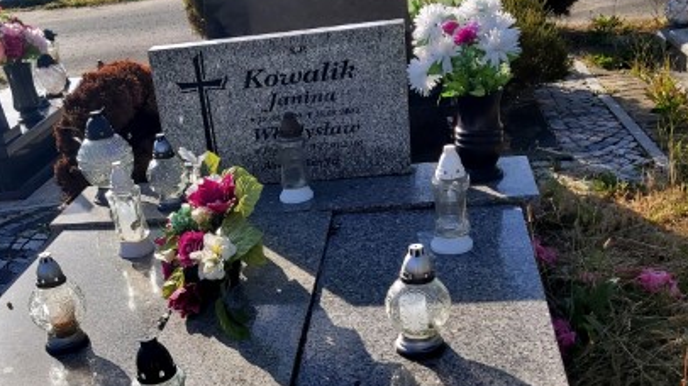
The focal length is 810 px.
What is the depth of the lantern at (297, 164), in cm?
273.9
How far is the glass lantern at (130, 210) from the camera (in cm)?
261.0
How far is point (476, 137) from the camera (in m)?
2.61
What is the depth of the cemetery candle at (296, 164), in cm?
273.9
